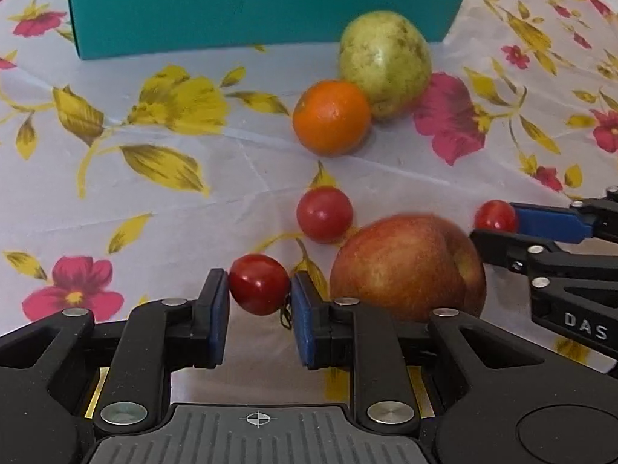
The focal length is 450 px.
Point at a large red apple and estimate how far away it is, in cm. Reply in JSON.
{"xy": [406, 266], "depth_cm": 15.4}
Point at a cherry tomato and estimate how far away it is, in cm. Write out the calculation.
Pixel: (258, 284)
Endpoints: (259, 254), (259, 315)
Size in pixels = 315 − 254 = 61 px
True size ≈ 2.0 cm
Depth = focal length × true size ÷ size in pixels = 450 × 2.0 ÷ 61 = 14.8 cm
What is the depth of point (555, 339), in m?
0.198
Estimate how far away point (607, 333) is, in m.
0.116
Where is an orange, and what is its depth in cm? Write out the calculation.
Pixel: (332, 117)
Endpoints: (291, 118), (372, 118)
Size in pixels = 372 − 291 = 81 px
True size ≈ 4.3 cm
Depth = focal length × true size ÷ size in pixels = 450 × 4.3 ÷ 81 = 23.9 cm
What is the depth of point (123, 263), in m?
0.195
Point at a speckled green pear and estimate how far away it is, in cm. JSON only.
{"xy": [385, 63], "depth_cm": 23.3}
